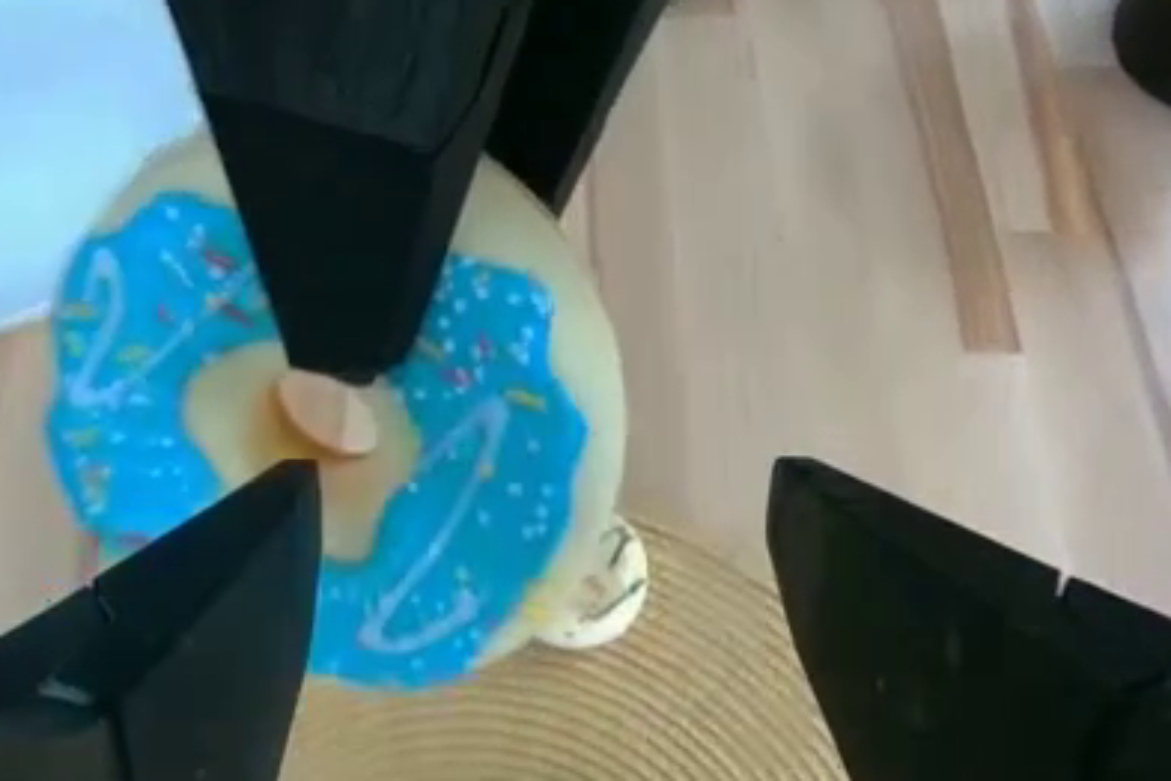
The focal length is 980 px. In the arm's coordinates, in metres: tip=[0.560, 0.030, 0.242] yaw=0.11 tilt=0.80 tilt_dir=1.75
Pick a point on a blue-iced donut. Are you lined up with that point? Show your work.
Blue-iced donut: pixel (511, 400)
Where the gripper would land if it went straight down: (568, 534)
Error right in the image ≈ -0.007 m
Error up in the image ≈ 0.014 m
Image right, in the arm's axes = (cos(yaw), sin(yaw)) = (cos(0.11), sin(0.11)) = (0.994, 0.110)
Image up, in the arm's axes = (-sin(yaw), cos(yaw)) = (-0.110, 0.994)
Move = error right × image right + error up × image up = -0.007 × (0.994, 0.110) + 0.014 × (-0.110, 0.994) = (-0.008, 0.013) m
New position = tip + move = (0.560, 0.030) + (-0.008, 0.013) = (0.552, 0.043) m
Length of the move = √((-0.008)² + 0.013²) = 0.015 m
Lined up (within 0.02 m)? 0.015 < 0.02, so yes
